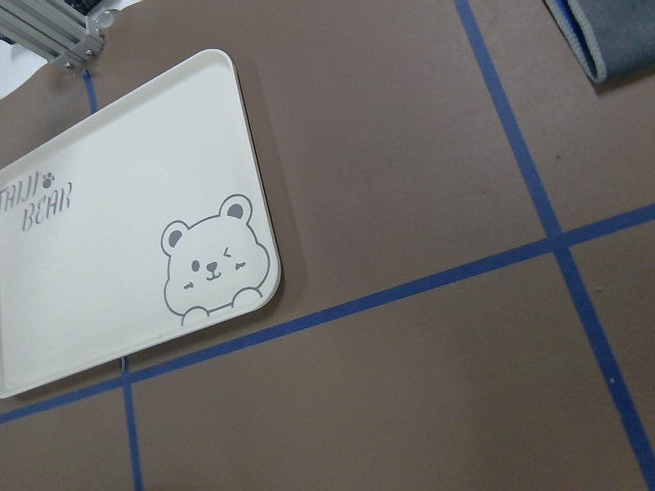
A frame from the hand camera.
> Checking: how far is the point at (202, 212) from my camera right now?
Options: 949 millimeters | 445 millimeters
445 millimeters
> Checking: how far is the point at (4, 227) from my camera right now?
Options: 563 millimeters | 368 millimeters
563 millimeters
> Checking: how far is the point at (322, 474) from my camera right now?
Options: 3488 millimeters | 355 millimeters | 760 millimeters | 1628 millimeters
355 millimeters
